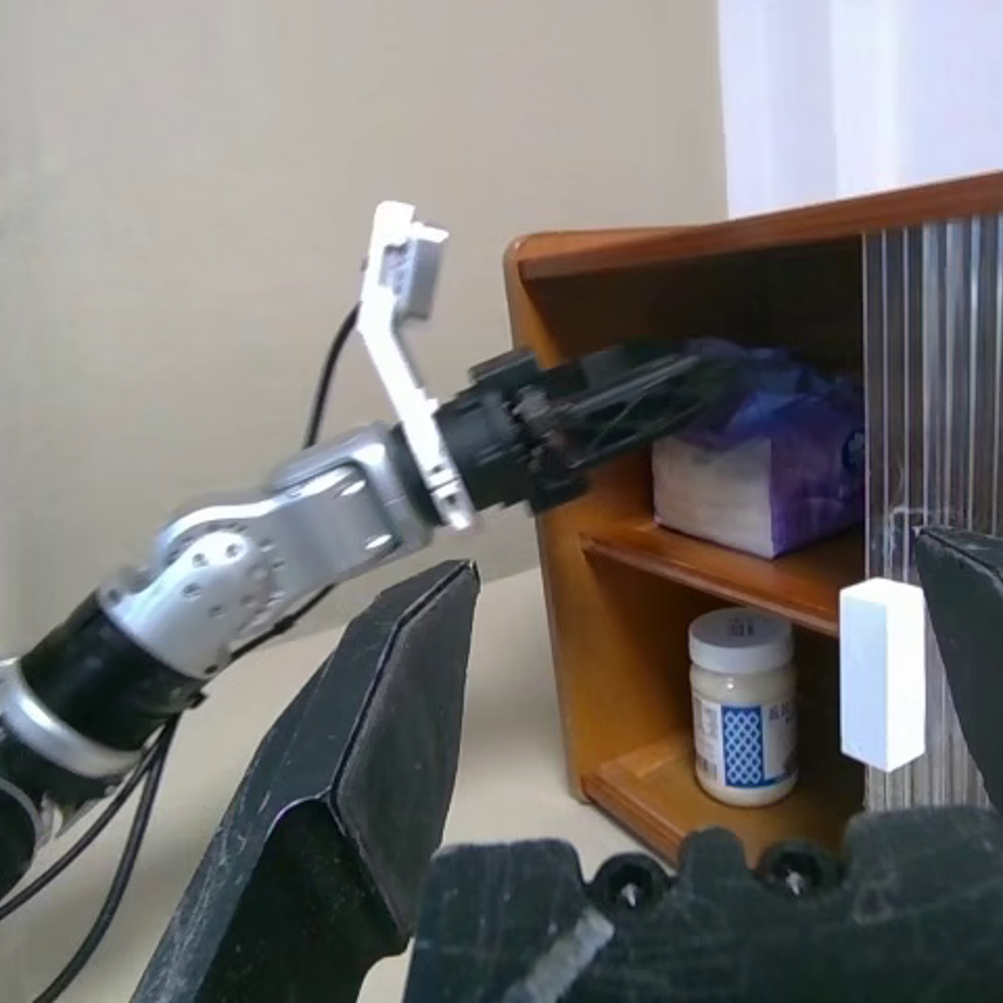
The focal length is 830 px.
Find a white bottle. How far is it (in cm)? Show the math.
Pixel: (742, 673)
Edge pixels: (695, 708), (795, 706)
Apparent size = √((795 - 695)² + (708 - 706)²) = 100 px
Physical size ≈ 5.0 cm
Distance from the camera = focal length × physical size / apparent size = 830 × 5.0 / 100 = 41.5 cm
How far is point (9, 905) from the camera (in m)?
0.294
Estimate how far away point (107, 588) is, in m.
0.285
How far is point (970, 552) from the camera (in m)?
0.095
